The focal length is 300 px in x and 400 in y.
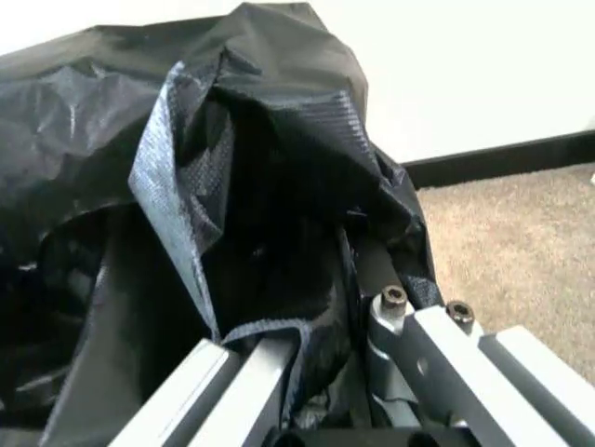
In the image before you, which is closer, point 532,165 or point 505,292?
point 505,292

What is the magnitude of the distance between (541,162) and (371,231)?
0.68m

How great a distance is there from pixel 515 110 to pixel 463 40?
0.16 metres

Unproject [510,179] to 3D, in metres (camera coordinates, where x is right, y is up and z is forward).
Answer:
(0.441, 0.068, 0.607)

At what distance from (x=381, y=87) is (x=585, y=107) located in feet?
1.24

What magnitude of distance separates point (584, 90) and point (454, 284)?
372 millimetres

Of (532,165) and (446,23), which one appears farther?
(532,165)

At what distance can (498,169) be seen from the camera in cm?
60.9

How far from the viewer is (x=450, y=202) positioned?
0.59 metres

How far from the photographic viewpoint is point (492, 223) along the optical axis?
54.0cm

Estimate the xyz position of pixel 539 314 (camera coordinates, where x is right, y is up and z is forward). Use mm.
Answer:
(344, -94, 417)

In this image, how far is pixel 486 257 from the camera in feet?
1.62

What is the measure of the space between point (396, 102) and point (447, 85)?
0.297 ft

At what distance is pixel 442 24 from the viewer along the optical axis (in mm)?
492

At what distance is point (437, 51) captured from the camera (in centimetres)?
51.1

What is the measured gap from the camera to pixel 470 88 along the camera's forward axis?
1.767 ft

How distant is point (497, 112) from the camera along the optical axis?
1.827ft

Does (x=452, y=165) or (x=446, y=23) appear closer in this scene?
(x=446, y=23)

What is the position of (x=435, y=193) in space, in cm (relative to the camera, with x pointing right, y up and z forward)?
(29.1, 4.8, 61.8)

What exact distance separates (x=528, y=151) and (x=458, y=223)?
0.653 feet

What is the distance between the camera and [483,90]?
53.9 cm
